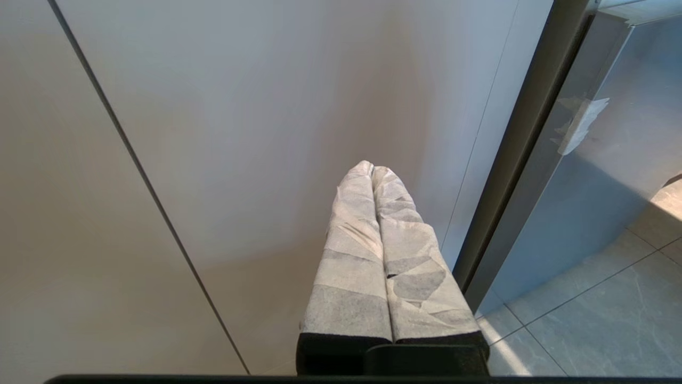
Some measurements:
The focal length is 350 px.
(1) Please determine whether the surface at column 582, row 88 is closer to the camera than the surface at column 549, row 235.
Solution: yep
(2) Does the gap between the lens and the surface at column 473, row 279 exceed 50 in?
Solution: nope
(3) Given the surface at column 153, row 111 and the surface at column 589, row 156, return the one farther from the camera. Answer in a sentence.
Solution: I'd go with the surface at column 589, row 156.
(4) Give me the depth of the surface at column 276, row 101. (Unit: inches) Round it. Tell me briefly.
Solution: Around 14 in.
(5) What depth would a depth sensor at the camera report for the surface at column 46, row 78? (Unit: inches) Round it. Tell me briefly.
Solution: Depth: 10 in.
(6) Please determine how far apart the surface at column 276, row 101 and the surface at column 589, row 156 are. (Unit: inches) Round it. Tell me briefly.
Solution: approx 21 in
